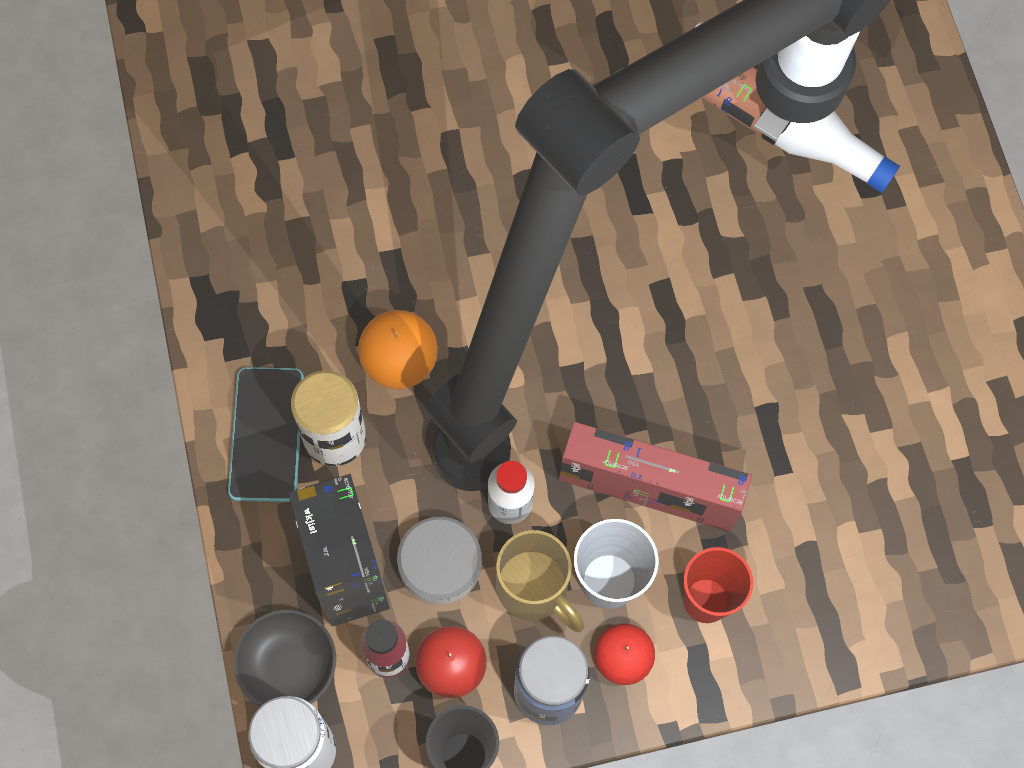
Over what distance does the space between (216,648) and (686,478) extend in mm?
1103

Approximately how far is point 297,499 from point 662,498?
0.376m

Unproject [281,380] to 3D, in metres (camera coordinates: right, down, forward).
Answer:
(-0.244, -0.004, 1.715)

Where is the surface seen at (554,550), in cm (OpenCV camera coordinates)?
(4.3, 16.7, 162.2)

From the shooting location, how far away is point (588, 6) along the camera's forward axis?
6.161 feet

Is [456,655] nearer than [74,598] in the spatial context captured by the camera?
Yes

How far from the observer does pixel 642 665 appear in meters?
1.582

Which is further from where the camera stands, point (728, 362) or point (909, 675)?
point (728, 362)

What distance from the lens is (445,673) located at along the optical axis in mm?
1564

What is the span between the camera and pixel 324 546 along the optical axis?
58.72 inches

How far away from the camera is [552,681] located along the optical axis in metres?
1.488

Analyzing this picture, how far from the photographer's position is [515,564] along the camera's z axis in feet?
5.441

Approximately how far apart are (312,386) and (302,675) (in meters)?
0.290

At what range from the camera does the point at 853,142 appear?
1.508 meters

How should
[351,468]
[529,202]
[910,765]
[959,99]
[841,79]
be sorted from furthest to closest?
[910,765] > [959,99] > [351,468] > [841,79] > [529,202]

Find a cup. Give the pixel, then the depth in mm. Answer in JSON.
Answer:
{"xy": [462, 739], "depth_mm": 1600}

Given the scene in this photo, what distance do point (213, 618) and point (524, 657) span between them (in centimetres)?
109.2

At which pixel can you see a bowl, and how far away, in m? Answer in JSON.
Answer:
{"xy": [284, 657], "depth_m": 1.624}

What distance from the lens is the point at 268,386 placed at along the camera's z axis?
1.712m
